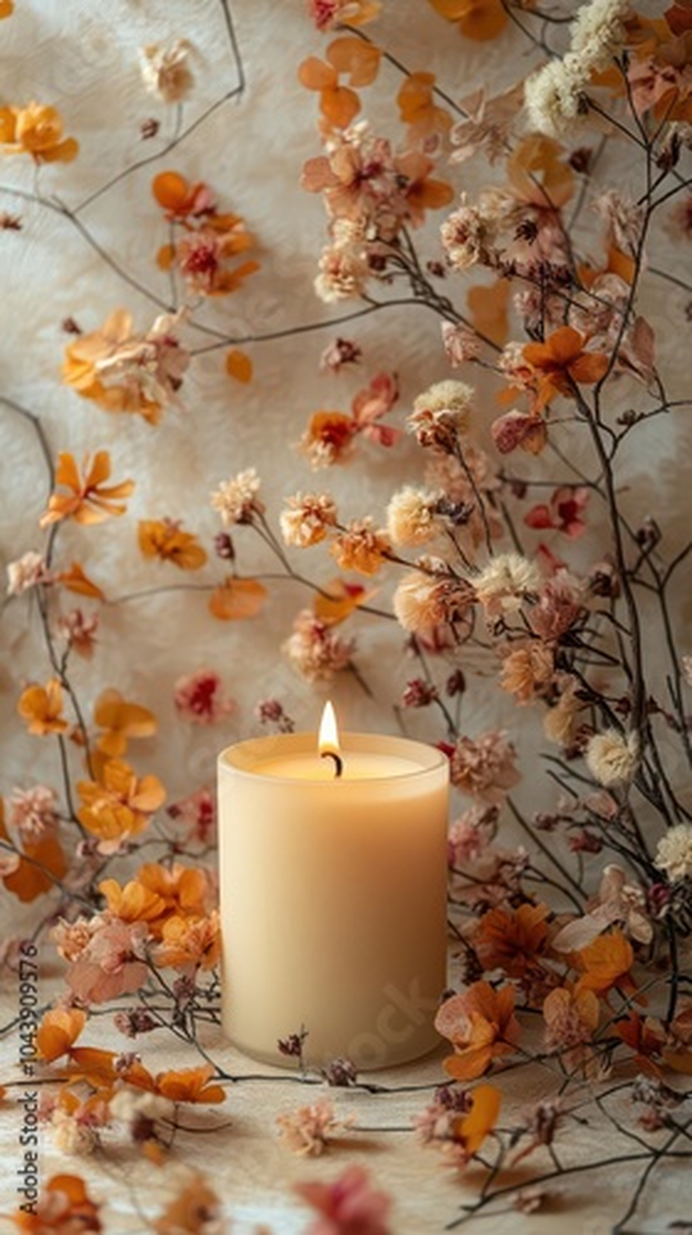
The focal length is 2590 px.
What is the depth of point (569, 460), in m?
0.920
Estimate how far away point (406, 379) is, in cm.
92.5
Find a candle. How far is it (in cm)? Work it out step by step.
Position in the image: (334, 897)
Edges: (332, 737), (334, 1058)
Size in pixels = sqrt((334 - 332)^2 + (1058 - 737)^2) = 321 px
Physical size ≈ 10.2 cm
Depth = focal length * physical size / size in pixels = 2590 * 10.2 / 321 = 82.3 cm
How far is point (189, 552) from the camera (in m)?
0.922
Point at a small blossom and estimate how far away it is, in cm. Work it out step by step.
Position in the image: (485, 766)
Edges: (475, 739), (497, 803)
Size in pixels = sqrt((497 - 475)^2 + (803 - 739)^2) = 68 px
Physical size ≈ 2.3 cm
Depth = focal length * physical size / size in pixels = 2590 * 2.3 / 68 = 87.6 cm
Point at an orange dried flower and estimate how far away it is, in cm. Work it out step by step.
Position in the image: (478, 1028)
Edges: (458, 1078), (493, 989)
Size in pixels = sqrt((493 - 458)^2 + (1078 - 989)^2) = 96 px
Physical size ≈ 2.9 cm
Depth = focal length * physical size / size in pixels = 2590 * 2.9 / 96 = 78.2 cm
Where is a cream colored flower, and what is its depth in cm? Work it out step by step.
Position in the image: (431, 601)
Edges: (394, 608), (470, 594)
Size in pixels = sqrt((470 - 394)^2 + (608 - 594)^2) = 77 px
Physical size ≈ 2.5 cm
Depth = focal length * physical size / size in pixels = 2590 * 2.5 / 77 = 84.1 cm
